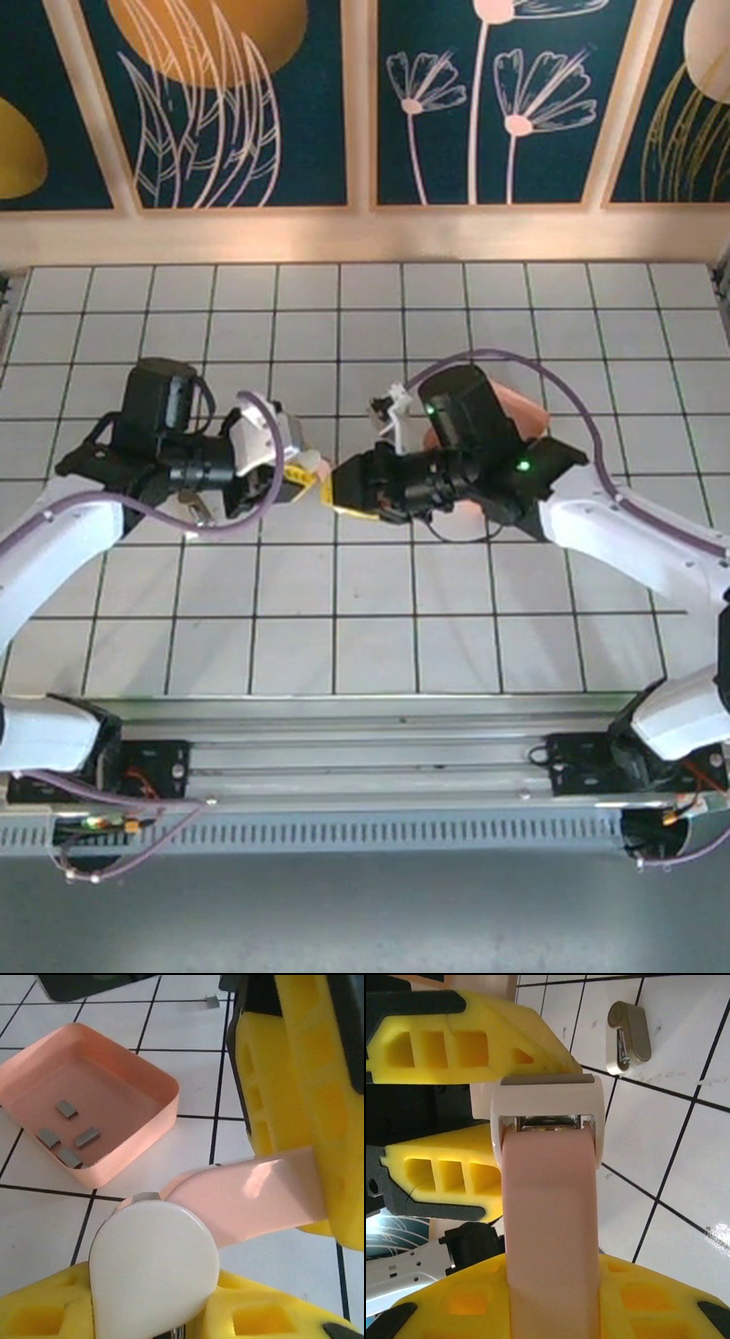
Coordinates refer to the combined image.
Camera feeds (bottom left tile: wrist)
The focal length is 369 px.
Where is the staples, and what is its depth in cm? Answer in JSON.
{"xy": [89, 1137], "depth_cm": 36.1}
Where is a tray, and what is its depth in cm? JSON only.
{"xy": [150, 1125], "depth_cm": 32.3}
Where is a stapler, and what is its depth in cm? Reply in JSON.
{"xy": [243, 1201], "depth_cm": 7.5}
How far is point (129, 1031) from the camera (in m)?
0.46
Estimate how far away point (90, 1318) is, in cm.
7.0
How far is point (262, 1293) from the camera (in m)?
0.07
